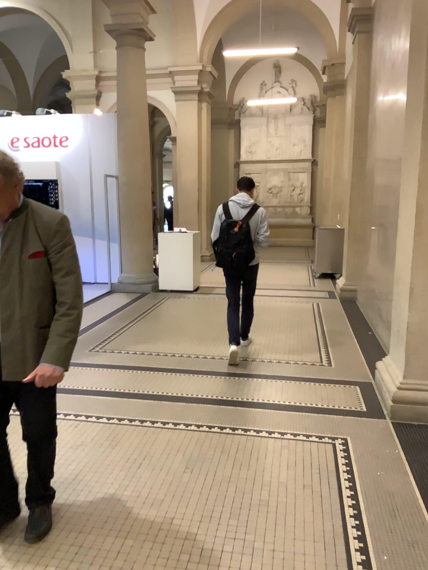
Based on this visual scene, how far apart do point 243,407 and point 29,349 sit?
6.53ft

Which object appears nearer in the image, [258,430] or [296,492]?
[296,492]

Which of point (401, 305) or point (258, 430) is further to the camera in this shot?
point (401, 305)

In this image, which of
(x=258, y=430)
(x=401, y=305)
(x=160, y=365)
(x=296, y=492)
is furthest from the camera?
(x=160, y=365)

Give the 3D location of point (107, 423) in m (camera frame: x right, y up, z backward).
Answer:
(-0.74, -0.96, -3.28)

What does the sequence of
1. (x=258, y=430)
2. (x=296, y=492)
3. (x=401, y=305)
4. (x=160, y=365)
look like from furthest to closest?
(x=160, y=365) > (x=401, y=305) > (x=258, y=430) > (x=296, y=492)

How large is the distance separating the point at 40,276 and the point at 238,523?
146cm

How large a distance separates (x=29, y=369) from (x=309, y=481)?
1611 mm

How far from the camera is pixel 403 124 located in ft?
11.5

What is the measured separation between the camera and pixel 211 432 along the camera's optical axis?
3164mm

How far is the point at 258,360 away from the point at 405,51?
2823mm

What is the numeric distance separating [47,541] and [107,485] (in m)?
0.45

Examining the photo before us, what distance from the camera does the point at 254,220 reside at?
449 centimetres

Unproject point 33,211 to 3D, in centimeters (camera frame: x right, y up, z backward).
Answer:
(-76, 30, -200)

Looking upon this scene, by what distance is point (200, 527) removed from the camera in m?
2.23

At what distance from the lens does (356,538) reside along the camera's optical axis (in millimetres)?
2160

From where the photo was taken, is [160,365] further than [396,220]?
Yes

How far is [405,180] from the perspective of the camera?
3.46 m

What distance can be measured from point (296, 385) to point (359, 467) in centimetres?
126

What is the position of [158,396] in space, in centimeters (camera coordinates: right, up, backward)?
(-45, -89, -374)

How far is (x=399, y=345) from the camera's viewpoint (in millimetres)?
3545

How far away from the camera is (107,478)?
2.61m

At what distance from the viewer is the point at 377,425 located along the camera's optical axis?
3.25 meters
